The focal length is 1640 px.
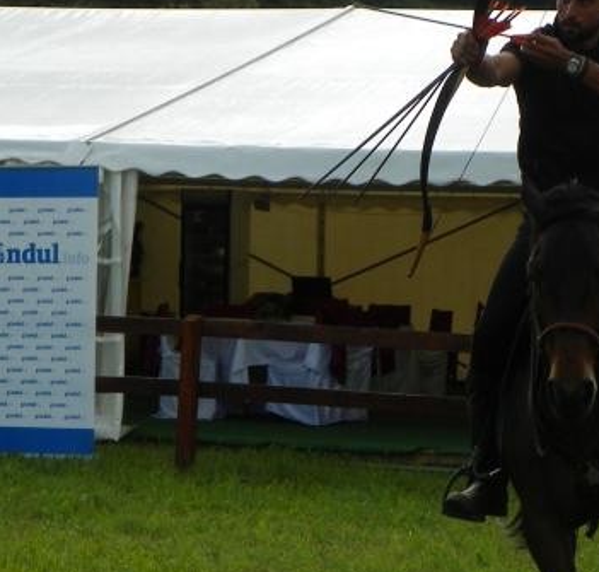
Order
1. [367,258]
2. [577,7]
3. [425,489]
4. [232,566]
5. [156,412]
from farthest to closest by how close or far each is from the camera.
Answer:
[367,258]
[156,412]
[425,489]
[232,566]
[577,7]

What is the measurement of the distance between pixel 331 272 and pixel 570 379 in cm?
1256

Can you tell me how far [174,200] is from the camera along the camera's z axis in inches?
698

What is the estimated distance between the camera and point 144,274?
59.1ft

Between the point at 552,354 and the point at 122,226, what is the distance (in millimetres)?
7522

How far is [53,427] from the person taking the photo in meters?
11.1

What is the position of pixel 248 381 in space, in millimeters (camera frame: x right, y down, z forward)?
(-412, 771, 13300)

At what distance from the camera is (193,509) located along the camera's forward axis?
31.1 feet

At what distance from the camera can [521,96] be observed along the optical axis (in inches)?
209

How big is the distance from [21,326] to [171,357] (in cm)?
244

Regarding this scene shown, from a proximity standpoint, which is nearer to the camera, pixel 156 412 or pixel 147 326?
pixel 147 326

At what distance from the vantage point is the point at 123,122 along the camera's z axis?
12.1 m

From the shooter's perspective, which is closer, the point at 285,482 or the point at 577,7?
the point at 577,7

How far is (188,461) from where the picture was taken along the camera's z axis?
1090 cm

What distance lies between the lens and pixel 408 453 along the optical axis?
39.6 feet

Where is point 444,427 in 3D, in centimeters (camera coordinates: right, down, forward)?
(120, 117, 1351)

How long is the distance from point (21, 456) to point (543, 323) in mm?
6969

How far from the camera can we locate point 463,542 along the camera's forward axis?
856 centimetres

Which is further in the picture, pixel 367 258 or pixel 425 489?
pixel 367 258

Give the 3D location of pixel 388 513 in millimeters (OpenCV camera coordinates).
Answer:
(510, 1304, 9434)

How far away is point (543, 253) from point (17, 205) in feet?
23.5

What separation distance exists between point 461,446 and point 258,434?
1556mm

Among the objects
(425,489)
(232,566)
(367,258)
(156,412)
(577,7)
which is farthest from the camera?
(367,258)
